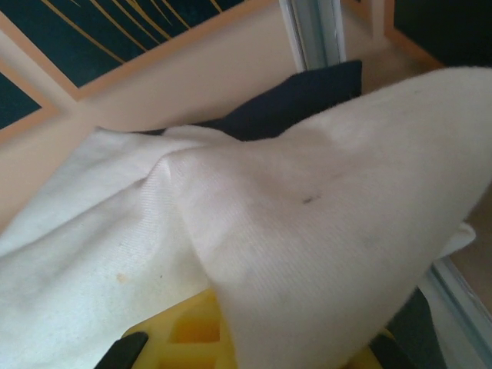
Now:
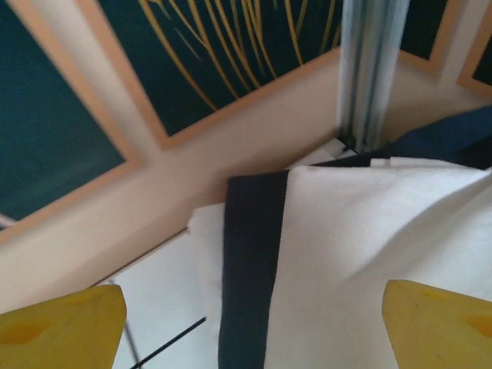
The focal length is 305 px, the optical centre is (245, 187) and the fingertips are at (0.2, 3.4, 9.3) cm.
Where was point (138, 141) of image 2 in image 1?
[46, 89]
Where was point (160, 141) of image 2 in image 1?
[69, 91]
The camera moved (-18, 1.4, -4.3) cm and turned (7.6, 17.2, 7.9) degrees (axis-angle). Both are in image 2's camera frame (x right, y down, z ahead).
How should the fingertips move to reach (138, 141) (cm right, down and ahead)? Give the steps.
Match in image 1: (46, 89)
Lens distortion: small
With the camera's turn undone = (46, 89) rotated by (-7.6, -17.2, -7.9) degrees = (-125, 152)
Shift in x = -125 - 138 = -263 px
Pixels from centre = -125 - 245 = -370 px
Depth = (focal length × move right - pixels from centre × move ahead) / shift = (305 × (-18) - (-370) × (-4.3)) / (-263) = (-5490 - 1591) / (-263) = -7081 / (-263) = 26.9 cm
Right of the camera = (x - centre x) × depth / focal length = (138 - 245) × 26.9 / 305 = -9.4 cm
Down from the camera = (y - centre y) × depth / focal length = (141 - 187) × 26.9 / 305 = -4.1 cm
Offset = (right, down, depth) - fingertips = (-9.4, -4.1, 26.9) - (0.2, 3.4, 9.3) = (-9.6, -7.5, 17.6) cm
Between the fingers? no
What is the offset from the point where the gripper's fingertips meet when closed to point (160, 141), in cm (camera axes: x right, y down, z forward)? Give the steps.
Match in image 1: (69, 91)
Lens distortion: small
With the camera's turn undone = (69, 91) rotated by (-7.6, -17.2, -7.9) degrees = (-88, 152)
Shift in x = -88 - 160 = -248 px
Pixels from centre = -88 - 245 = -333 px
Depth = (focal length × move right - pixels from centre × move ahead) / shift = (305 × (-18) - (-333) × (-4.3)) / (-248) = (-5490 - 1431.9) / (-248) = -6921.9 / (-248) = 27.9 cm
Right of the camera = (x - centre x) × depth / focal length = (160 - 245) × 27.9 / 305 = -7.8 cm
Down from the camera = (y - centre y) × depth / focal length = (141 - 187) × 27.9 / 305 = -4.2 cm
Offset = (right, down, depth) - fingertips = (-7.8, -4.2, 27.9) - (0.2, 3.4, 9.3) = (-8.0, -7.6, 18.6) cm
Between the fingers? no
